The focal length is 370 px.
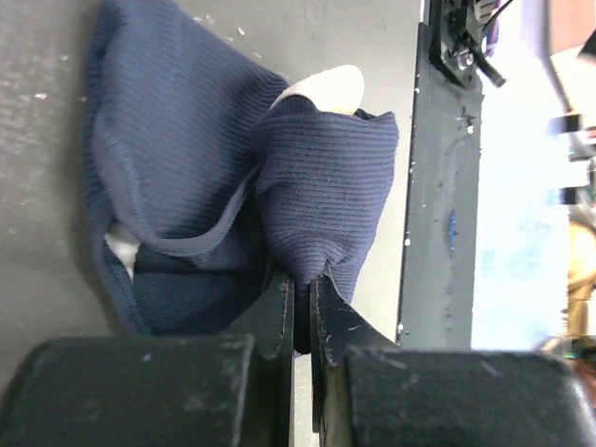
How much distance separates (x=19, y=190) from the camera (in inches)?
3.64

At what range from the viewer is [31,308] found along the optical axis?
94 mm

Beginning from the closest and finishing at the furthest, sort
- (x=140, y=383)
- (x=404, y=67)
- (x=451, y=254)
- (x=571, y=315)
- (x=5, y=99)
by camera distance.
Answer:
1. (x=140, y=383)
2. (x=5, y=99)
3. (x=404, y=67)
4. (x=451, y=254)
5. (x=571, y=315)

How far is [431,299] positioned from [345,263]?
0.154 meters

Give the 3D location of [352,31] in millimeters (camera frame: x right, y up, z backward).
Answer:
(29, 102, -196)

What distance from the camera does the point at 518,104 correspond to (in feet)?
1.379

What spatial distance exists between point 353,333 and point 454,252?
0.229m

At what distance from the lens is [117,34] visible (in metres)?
0.093

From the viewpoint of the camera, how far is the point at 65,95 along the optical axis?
0.100 metres

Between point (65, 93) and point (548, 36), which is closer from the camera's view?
point (65, 93)

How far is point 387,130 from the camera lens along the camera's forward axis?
0.403 ft

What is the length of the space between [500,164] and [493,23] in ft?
0.446

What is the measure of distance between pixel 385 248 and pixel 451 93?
0.486 feet

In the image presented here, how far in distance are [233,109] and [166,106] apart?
2.8 cm

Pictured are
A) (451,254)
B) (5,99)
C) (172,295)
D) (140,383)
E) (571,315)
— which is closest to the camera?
(140,383)

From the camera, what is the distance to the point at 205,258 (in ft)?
0.394

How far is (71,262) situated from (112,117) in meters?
0.041

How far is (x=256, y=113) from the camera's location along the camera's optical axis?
133 millimetres

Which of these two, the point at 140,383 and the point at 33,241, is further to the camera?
the point at 33,241

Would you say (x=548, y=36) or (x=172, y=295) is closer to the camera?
(x=172, y=295)

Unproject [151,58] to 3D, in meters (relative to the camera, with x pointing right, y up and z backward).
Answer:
(-0.039, 0.044, -0.099)

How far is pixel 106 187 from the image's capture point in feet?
0.302

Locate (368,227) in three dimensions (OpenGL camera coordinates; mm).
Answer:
(23, -1, -125)
